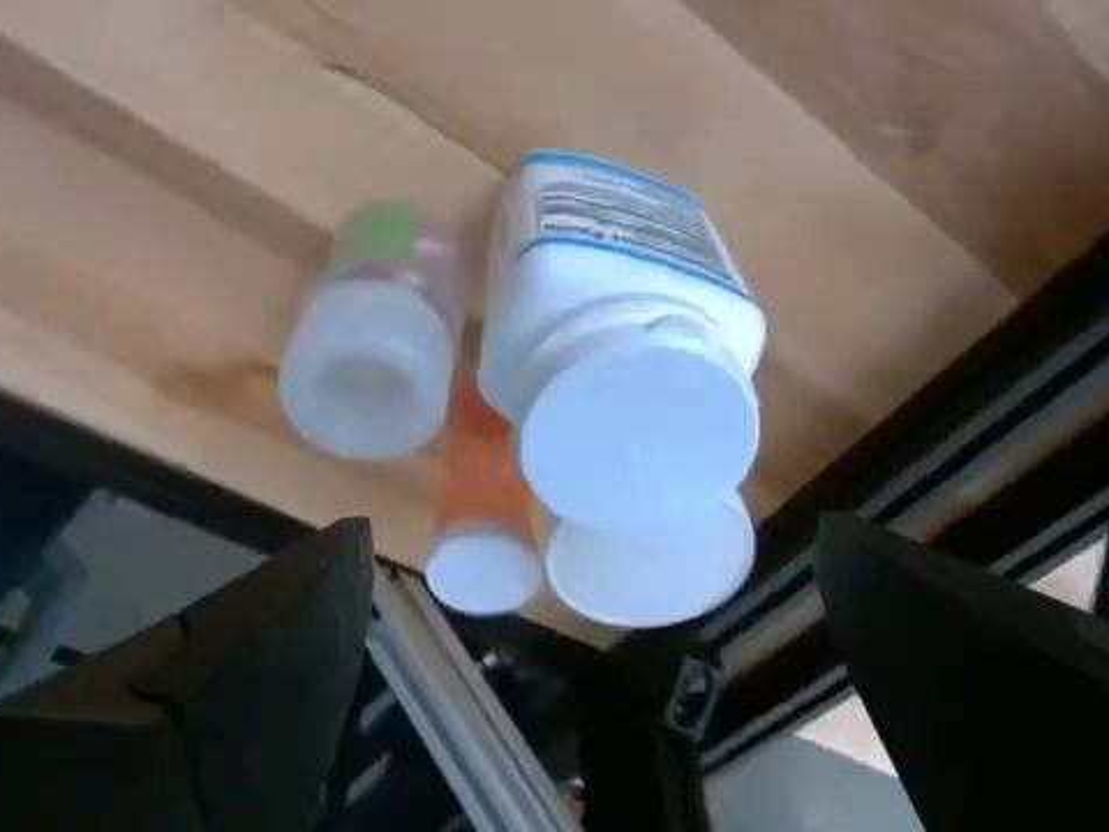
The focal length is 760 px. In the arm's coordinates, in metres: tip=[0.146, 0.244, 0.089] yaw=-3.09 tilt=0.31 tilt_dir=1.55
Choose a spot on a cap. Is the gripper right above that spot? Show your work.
Cap: pixel (641, 417)
Going straight down, the gripper lands at: (602, 446)
Gap right in the image ≈ 0.005 m
Gap up in the image ≈ 0.005 m
Image right, in the arm's axes = (cos(yaw), sin(yaw)) = (cos(-3.09), sin(-3.09)) = (-0.999, -0.052)
Image up, in the arm's axes = (-sin(yaw), cos(yaw)) = (0.052, -0.999)
Move = gap right × image right + gap up × image up = 0.005 × (-0.999, -0.052) + 0.005 × (0.052, -0.999) = (-0.005, -0.005) m
Target = tip + move = (0.146, 0.244) + (-0.005, -0.005) = (0.141, 0.239) m
Length of the move = √((-0.005)² + (-0.005)²) = 0.007 m
Lined up (within 0.02 m)? 0.007 < 0.02, so yes
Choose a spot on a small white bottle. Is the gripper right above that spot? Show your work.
Small white bottle: pixel (373, 343)
Going straight down, the gripper lands at: (602, 446)
Gap right in the image ≈ -0.044 m
Gap up in the image ≈ 0.002 m
Image right, in the arm's axes = (cos(yaw), sin(yaw)) = (cos(-3.09), sin(-3.09)) = (-0.999, -0.052)
Image up, in the arm's axes = (-sin(yaw), cos(yaw)) = (0.052, -0.999)
Move = gap right × image right + gap up × image up = -0.044 × (-0.999, -0.052) + 0.002 × (0.052, -0.999) = (0.044, 0.000) m
Target = tip + move = (0.146, 0.244) + (0.044, 0.000) = (0.190, 0.244) m
Length of the move = √(0.044² + 0.000²) = 0.044 m
Lined up (within 0.02 m)? 0.044 ≥ 0.02, so no
